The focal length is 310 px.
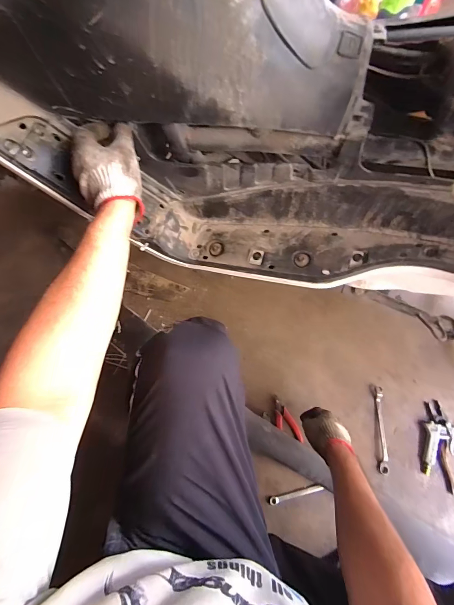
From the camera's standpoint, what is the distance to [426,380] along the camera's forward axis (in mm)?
801

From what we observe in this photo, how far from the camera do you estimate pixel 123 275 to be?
1.295 feet

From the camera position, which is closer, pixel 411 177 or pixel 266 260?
pixel 411 177

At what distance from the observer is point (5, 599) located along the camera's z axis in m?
0.18

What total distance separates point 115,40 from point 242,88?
153 millimetres

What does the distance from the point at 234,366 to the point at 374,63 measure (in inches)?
22.09

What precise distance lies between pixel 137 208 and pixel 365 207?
35.6cm

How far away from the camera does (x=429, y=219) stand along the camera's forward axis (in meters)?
0.48

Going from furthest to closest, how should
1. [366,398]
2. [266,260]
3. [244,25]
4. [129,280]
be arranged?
[129,280] > [366,398] > [266,260] > [244,25]

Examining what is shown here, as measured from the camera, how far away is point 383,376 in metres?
0.80

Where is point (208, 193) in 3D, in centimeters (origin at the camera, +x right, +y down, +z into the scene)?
(-3.3, -19.1, 54.2)

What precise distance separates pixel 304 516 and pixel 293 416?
0.21 metres

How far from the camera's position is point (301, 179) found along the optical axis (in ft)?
1.61

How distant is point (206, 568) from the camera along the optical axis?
1.004 ft

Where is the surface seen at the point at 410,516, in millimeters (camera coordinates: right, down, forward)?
(401, 469, 677)

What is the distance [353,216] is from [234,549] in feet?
1.68

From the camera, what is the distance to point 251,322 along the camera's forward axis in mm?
846

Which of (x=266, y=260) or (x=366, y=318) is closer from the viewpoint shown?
(x=266, y=260)

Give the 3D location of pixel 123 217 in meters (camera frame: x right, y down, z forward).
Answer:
(-0.133, -0.109, 0.397)

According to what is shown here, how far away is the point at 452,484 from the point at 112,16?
3.409 ft

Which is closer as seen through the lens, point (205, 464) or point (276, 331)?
point (205, 464)

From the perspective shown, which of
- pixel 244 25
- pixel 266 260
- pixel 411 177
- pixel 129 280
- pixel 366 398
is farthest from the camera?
pixel 129 280

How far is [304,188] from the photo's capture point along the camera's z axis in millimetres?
495
